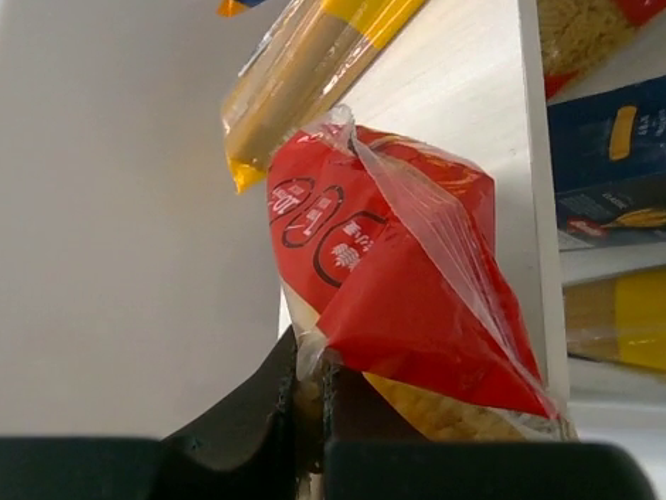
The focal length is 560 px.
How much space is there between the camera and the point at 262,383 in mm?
99

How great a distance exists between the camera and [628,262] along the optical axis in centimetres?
47.6

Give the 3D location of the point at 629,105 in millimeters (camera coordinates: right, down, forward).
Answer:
(196, -96, 366)

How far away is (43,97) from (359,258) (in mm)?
355

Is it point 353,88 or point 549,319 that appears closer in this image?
point 549,319

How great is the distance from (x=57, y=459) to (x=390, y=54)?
34.0cm

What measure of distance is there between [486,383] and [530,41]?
203 millimetres

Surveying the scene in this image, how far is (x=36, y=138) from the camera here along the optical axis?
38.5 cm

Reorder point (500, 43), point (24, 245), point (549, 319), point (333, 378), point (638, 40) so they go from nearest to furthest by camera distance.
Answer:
point (333, 378), point (549, 319), point (500, 43), point (24, 245), point (638, 40)

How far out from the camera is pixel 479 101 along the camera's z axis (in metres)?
0.273

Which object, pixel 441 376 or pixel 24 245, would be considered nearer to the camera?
pixel 441 376

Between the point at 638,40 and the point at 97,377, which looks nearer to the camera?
the point at 97,377

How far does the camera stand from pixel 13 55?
39.2 centimetres

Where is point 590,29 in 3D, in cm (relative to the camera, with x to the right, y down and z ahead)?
(23.3, -20.0, 50.4)

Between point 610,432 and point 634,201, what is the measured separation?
255 mm

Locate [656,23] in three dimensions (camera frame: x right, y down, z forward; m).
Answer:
(0.292, -0.204, 0.499)

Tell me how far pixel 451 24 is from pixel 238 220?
9.49 inches

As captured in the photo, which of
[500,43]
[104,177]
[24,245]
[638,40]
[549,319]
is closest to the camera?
[549,319]

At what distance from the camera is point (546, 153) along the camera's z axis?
25.2 cm

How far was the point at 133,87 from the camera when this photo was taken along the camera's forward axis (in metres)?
0.440

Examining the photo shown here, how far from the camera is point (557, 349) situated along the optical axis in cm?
22.1

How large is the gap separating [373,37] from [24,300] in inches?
10.78

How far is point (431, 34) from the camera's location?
12.34 inches
